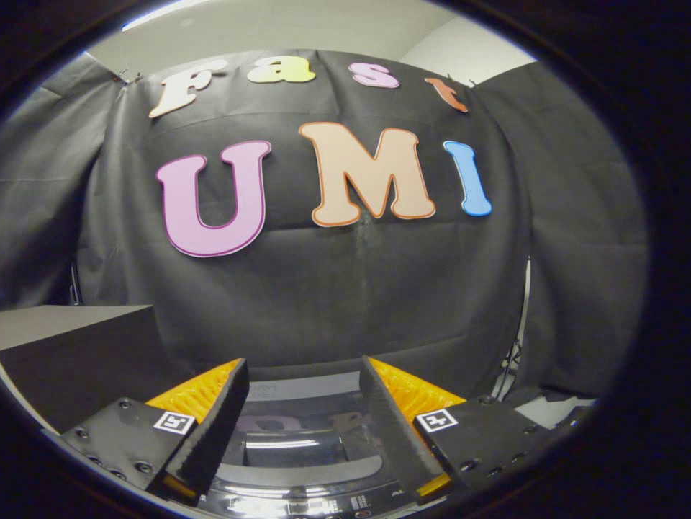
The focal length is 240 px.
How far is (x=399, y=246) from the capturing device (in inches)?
22.12

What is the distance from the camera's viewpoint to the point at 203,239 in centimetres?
44.5

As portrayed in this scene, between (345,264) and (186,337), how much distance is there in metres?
0.424

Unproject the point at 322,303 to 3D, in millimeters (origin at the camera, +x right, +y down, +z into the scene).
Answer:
(-50, 112, 512)

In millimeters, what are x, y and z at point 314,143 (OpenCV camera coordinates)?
(-65, -329, 512)

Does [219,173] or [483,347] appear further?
[483,347]

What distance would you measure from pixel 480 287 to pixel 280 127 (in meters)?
0.758

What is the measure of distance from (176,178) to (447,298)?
2.555 feet

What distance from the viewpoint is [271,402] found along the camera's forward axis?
287 mm

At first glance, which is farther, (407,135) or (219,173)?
(407,135)

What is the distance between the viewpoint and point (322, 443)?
225 mm

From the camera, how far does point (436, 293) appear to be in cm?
58.9

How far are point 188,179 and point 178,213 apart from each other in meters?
0.099

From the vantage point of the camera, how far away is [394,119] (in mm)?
586

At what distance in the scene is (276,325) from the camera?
48.5cm

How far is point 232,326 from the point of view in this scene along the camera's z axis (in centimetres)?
45.9

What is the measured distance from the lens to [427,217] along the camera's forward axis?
1.920 feet

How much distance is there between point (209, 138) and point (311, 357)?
67.7 centimetres

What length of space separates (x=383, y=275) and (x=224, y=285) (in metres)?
0.360

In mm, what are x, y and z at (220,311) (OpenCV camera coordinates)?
(-271, 129, 453)
